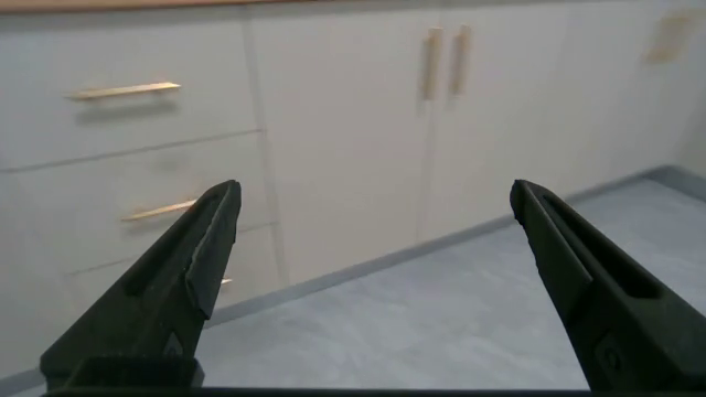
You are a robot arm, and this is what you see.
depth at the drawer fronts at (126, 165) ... 0.65 metres
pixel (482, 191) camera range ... 1.20 metres
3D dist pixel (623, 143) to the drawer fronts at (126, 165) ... 1.73 metres
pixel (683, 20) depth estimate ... 1.16 metres
